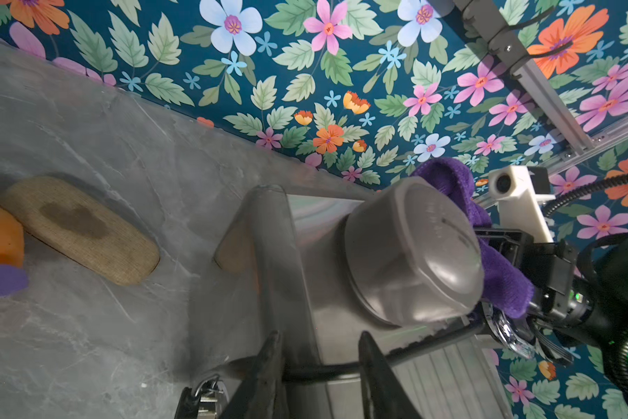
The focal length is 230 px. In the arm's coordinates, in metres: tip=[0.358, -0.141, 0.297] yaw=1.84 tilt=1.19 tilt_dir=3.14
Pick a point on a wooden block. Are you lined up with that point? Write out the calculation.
Wooden block: at (59, 214)
Spot straight below the gripper: (301, 349)
Error right in the picture ≈ -0.185 m
Error up in the picture ≈ 0.135 m
Picture right, in the arm's axes = (cos(yaw), sin(yaw)) = (cos(1.84), sin(1.84)) = (-0.266, 0.964)
Picture up, in the arm's axes = (-sin(yaw), cos(yaw)) = (-0.964, -0.266)
Move = error right × picture right + error up × picture up = -0.185 × (-0.266, 0.964) + 0.135 × (-0.964, -0.266) = (-0.081, -0.214) m
Target = tip + move = (0.358, -0.141) + (-0.081, -0.214) = (0.277, -0.355) m
Distance to move = √((-0.081)² + (-0.214)²) = 0.229 m
Lined up (within 0.02 m)? 0.229 ≥ 0.02, so no
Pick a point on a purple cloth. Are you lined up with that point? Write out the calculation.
Purple cloth: at (501, 271)
Spot straight below the gripper: (301, 349)
Error right in the picture ≈ 0.175 m
Error up in the picture ≈ 0.064 m
Picture right, in the arm's axes = (cos(yaw), sin(yaw)) = (cos(1.84), sin(1.84)) = (-0.266, 0.964)
Picture up, in the arm's axes = (-sin(yaw), cos(yaw)) = (-0.964, -0.266)
Move = error right × picture right + error up × picture up = 0.175 × (-0.266, 0.964) + 0.064 × (-0.964, -0.266) = (-0.108, 0.152) m
Target = tip + move = (0.358, -0.141) + (-0.108, 0.152) = (0.250, 0.011) m
Distance to move = √((-0.108)² + 0.152²) = 0.186 m
Lined up (within 0.02 m)? 0.186 ≥ 0.02, so no
